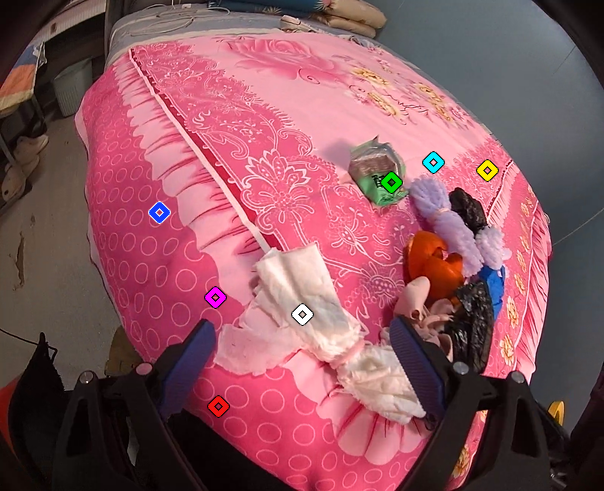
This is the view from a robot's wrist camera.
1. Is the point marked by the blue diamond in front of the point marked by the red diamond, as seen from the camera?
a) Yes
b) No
b) No
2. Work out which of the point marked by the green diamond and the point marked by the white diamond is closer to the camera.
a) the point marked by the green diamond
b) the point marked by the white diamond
b) the point marked by the white diamond
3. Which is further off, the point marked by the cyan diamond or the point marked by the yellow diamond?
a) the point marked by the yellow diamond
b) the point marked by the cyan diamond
a) the point marked by the yellow diamond
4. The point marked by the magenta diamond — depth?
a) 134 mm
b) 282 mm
a) 134 mm
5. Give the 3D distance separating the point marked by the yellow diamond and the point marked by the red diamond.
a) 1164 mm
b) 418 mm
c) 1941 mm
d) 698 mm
d) 698 mm
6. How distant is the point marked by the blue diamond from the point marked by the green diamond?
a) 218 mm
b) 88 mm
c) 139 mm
a) 218 mm
